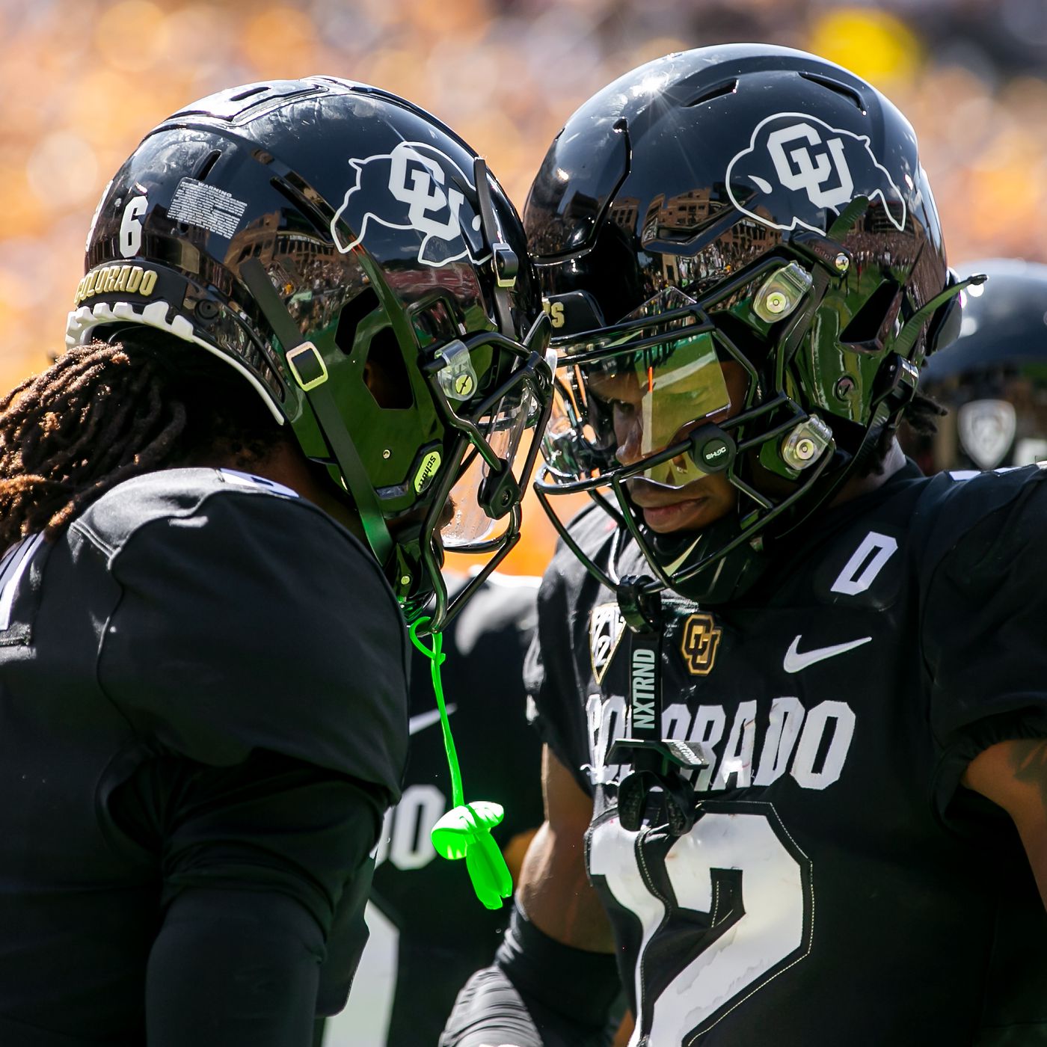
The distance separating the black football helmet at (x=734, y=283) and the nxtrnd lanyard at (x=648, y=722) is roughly 0.26 m.
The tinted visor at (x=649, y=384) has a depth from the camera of 1.29 m.
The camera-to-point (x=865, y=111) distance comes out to 1.33 m.
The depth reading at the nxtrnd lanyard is 1.28 m.
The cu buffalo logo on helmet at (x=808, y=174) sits 1.30 m from the camera.
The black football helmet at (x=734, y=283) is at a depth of 1.28 m.
